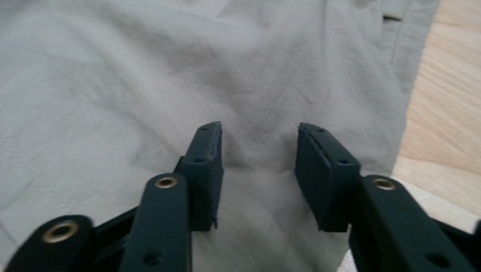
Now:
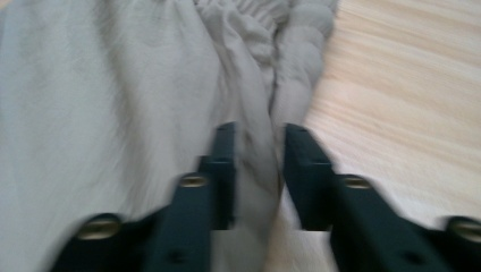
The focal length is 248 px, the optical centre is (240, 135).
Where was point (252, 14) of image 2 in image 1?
out of view
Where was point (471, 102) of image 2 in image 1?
out of view
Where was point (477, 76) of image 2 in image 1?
out of view
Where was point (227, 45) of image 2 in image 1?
out of view
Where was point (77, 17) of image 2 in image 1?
out of view
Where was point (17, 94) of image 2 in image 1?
out of view
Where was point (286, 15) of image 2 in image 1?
out of view
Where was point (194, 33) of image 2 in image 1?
out of view
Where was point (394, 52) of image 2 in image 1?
out of view
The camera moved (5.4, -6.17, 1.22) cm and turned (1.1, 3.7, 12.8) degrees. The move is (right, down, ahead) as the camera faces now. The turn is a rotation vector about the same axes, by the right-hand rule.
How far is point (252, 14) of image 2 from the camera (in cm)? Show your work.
Match in image 1: out of view, so can't triangulate
Estimated depth ≈ 18.4 cm
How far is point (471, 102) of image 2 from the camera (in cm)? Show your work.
Match in image 1: out of view, so can't triangulate
Estimated depth ≈ 14.9 cm
